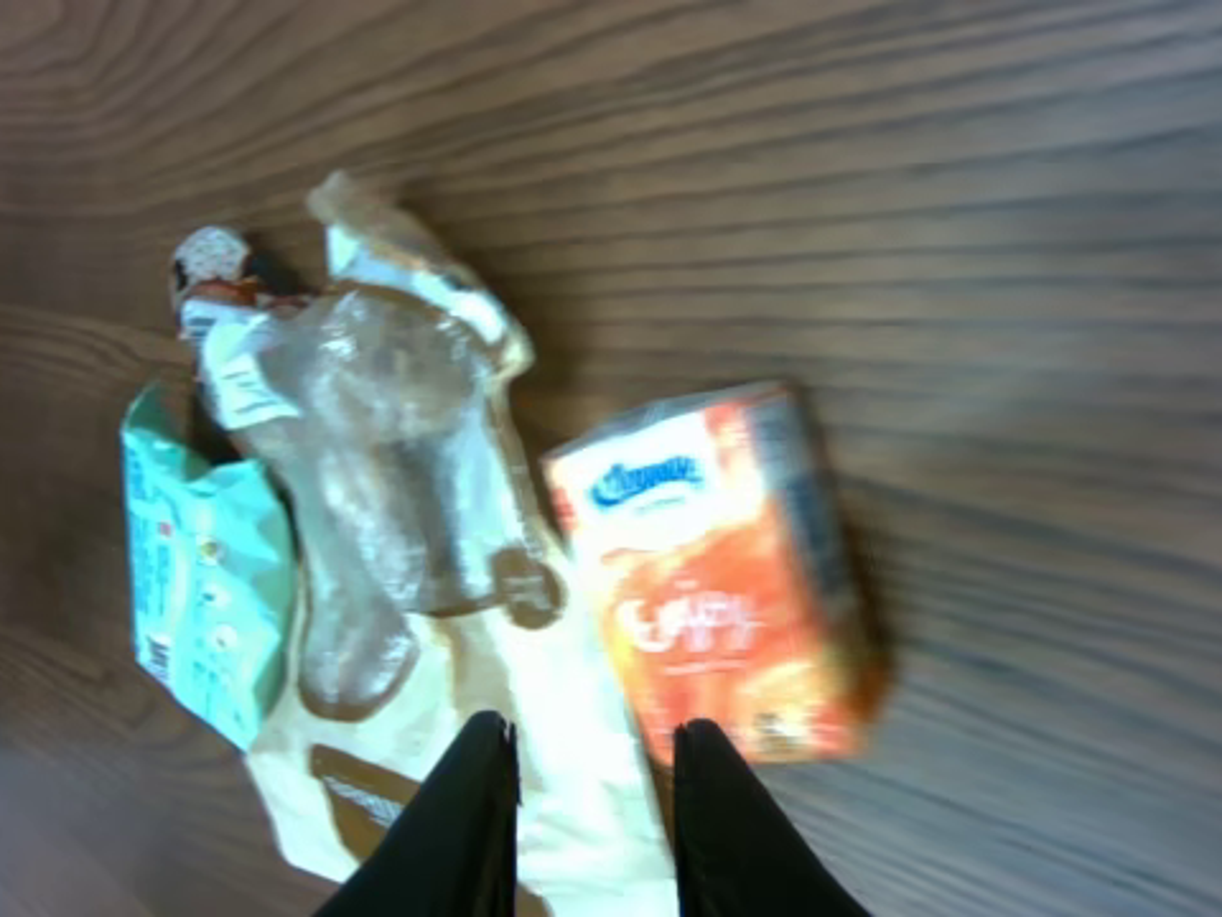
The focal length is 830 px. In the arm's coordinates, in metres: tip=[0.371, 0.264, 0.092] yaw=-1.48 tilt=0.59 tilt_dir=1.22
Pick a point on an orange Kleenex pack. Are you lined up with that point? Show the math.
Orange Kleenex pack: at (693, 505)
Spot straight below the gripper: (835, 560)
Error right in the picture ≈ -0.027 m
Error up in the picture ≈ 0.011 m
Picture right, in the arm's axes = (cos(yaw), sin(yaw)) = (cos(-1.48), sin(-1.48)) = (0.091, -0.996)
Picture up, in the arm's axes = (-sin(yaw), cos(yaw)) = (0.996, 0.091)
Move = error right × picture right + error up × picture up = -0.027 × (0.091, -0.996) + 0.011 × (0.996, 0.091) = (0.008, 0.028) m
New position = tip + move = (0.371, 0.264) + (0.008, 0.028) = (0.379, 0.292) m
Distance to move = √(0.008² + 0.028²) = 0.029 m
Lined up (within 0.02 m)? 0.029 ≥ 0.02, so no
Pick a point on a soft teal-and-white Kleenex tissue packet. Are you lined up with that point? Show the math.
Soft teal-and-white Kleenex tissue packet: at (207, 523)
Spot straight below the gripper: (835, 560)
Error right in the picture ≈ -0.184 m
Error up in the picture ≈ -0.016 m (as if seen from straight overhead; perspective puts the point's pixel above the landing spot)
Picture right, in the arm's axes = (cos(yaw), sin(yaw)) = (cos(-1.48), sin(-1.48)) = (0.091, -0.996)
Picture up, in the arm's axes = (-sin(yaw), cos(yaw)) = (0.996, 0.091)
Move = error right × picture right + error up × picture up = -0.184 × (0.091, -0.996) + (-0.016) × (0.996, 0.091) = (-0.033, 0.182) m
New position = tip + move = (0.371, 0.264) + (-0.033, 0.182) = (0.338, 0.446) m
Distance to move = √((-0.033)² + 0.182²) = 0.185 m
Lined up (within 0.02 m)? 0.185 ≥ 0.02, so no
